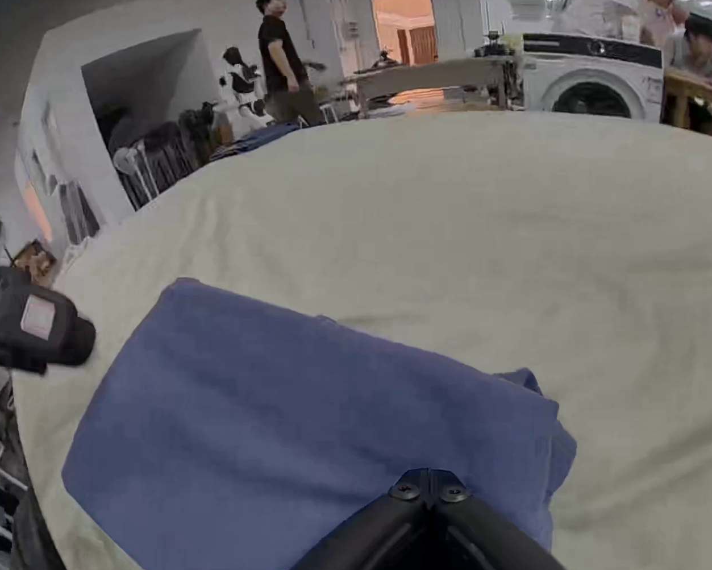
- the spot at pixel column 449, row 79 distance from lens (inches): 49.4
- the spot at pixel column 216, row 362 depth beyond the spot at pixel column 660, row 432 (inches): 3.0
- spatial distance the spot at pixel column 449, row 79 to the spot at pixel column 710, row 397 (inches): 61.2
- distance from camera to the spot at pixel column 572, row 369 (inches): 4.8
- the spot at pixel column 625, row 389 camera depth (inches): 4.1
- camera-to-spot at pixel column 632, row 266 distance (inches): 6.3
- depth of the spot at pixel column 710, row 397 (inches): 3.1
